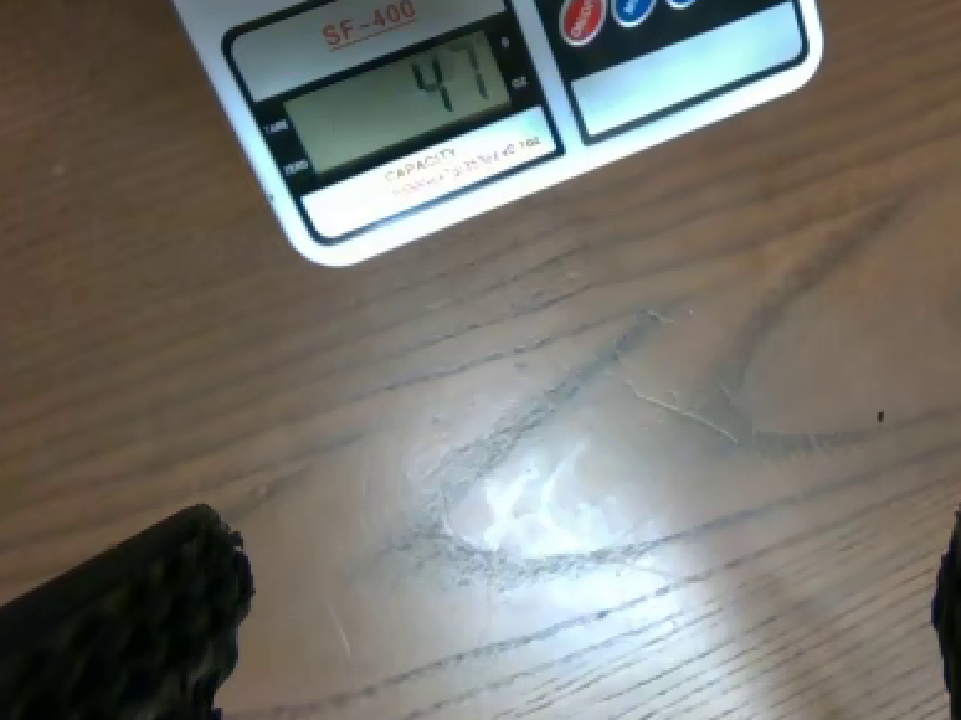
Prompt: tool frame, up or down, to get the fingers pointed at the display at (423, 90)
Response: up

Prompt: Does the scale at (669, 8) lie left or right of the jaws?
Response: right

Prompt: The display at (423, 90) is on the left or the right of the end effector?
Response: left

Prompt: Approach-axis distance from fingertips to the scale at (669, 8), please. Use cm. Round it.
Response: around 15 centimetres

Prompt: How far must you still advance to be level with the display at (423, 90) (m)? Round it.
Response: around 0.13 metres

